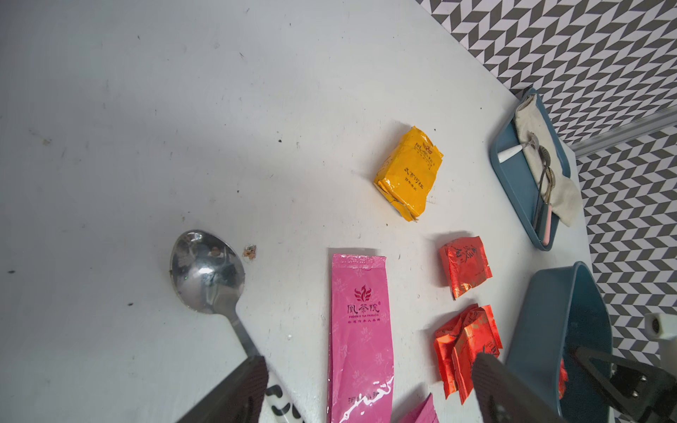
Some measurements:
Does the spoon seen at (208, 270) lie on the left-hand or right-hand side of the gripper?
Left!
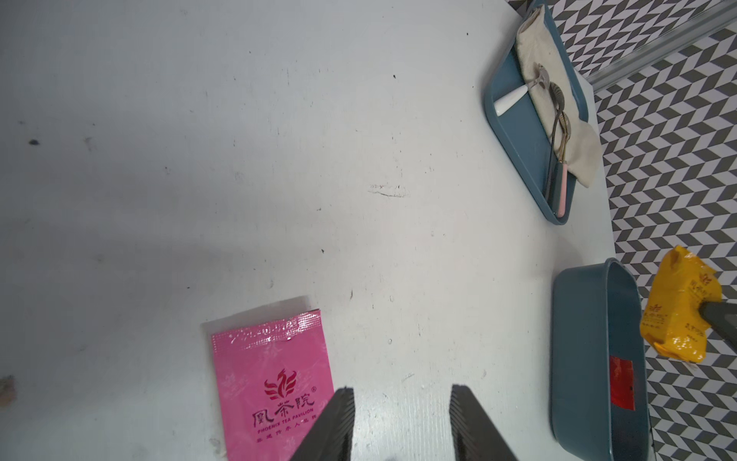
Does the deep teal plastic storage box seen at (600, 431) lie on the left-hand or right-hand side of the gripper?
Right!
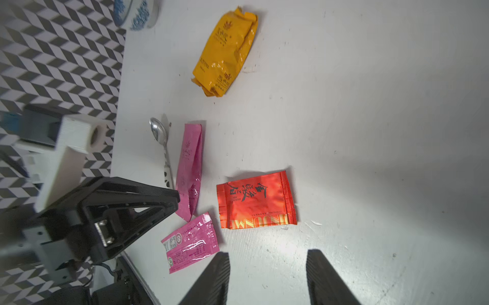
Does the spoon seen at (158, 130) lie on the left-hand or right-hand side of the gripper?
Left!
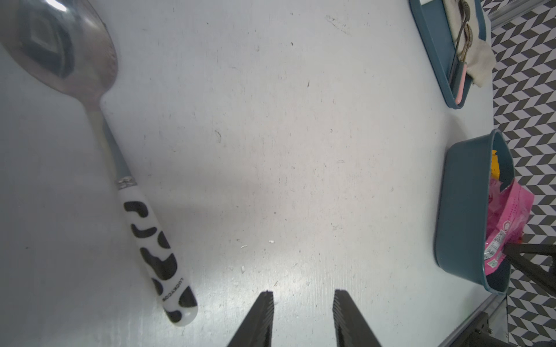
Does the spoon seen at (55, 36) lie on the left-hand or right-hand side of the gripper?
Left!
